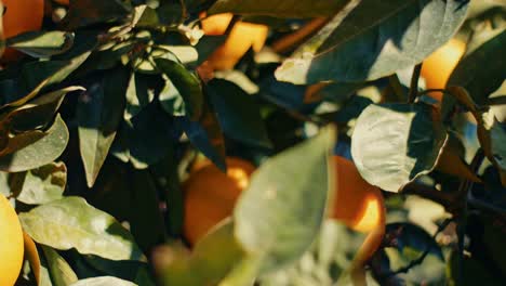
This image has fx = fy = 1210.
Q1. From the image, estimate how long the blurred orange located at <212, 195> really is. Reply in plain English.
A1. The real-world length of the blurred orange located at <212, 195> comes to approximately 0.077 m.

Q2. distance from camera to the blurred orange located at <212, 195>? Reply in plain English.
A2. From the lens, the blurred orange located at <212, 195> is about 0.977 m away.

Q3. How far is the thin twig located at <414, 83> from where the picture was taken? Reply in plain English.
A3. From the look of it, the thin twig located at <414, 83> is 0.906 m from the camera.

